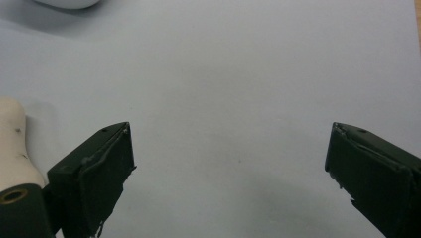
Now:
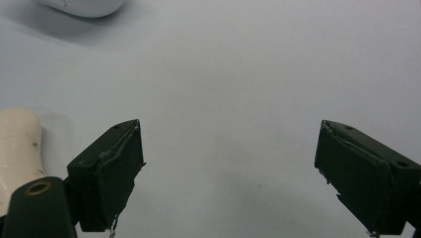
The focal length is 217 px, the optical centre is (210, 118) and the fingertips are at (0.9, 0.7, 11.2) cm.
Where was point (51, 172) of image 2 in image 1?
[36, 157]
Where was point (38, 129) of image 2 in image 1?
[21, 117]
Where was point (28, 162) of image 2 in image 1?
[9, 146]
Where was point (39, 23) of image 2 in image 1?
[24, 17]
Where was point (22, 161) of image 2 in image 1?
[2, 144]
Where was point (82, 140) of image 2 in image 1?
[67, 126]
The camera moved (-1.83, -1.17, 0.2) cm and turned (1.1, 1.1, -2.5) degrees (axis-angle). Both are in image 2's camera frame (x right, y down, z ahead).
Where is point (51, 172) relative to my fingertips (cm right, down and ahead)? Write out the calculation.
Match in image 1: (36, 157)
Lens distortion: small
With the camera's turn undone = (36, 157) rotated by (-1.1, -1.1, 2.5) degrees = (27, 154)
Parallax in x = 27 - 51 = -24 px
Pixels from centre = 27 - 210 = -183 px
Depth = (focal length * move right - pixels from centre * move ahead) / parallax = (217 * (-1.83) - (-183) * 0.2) / (-24) = (-397.11 - (-36.6)) / (-24) = -360.51 / (-24) = 15.0 cm
Right of the camera = (x - centre x) * depth / focal length = (51 - 210) * 15.0 / 217 = -11.0 cm
Down from the camera = (y - centre y) * depth / focal length = (172 - 118) * 15.0 / 217 = 3.7 cm
Offset = (right, down, depth) - fingertips = (-11.0, 3.7, 15.0) - (0.9, 0.7, 11.2) = (-11.9, 3.0, 3.8) cm
Would the fingertips close on that exact spot? no
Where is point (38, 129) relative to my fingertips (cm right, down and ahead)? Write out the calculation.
Match in image 1: (21, 117)
Lens distortion: small
With the camera's turn undone = (21, 117) rotated by (-1.1, -1.1, 2.5) degrees = (14, 113)
Parallax in x = 14 - 38 = -24 px
Pixels from centre = 14 - 210 = -196 px
Depth = (focal length * move right - pixels from centre * move ahead) / parallax = (217 * (-1.83) - (-196) * 0.2) / (-24) = (-397.11 - (-39.2)) / (-24) = -357.91 / (-24) = 14.9 cm
Right of the camera: about -12.0 cm
Down from the camera: about 0.7 cm
Offset = (right, down, depth) - fingertips = (-12.0, 0.7, 14.9) - (0.9, 0.7, 11.2) = (-12.9, 0.0, 3.7) cm
Would the fingertips close on that exact spot? no
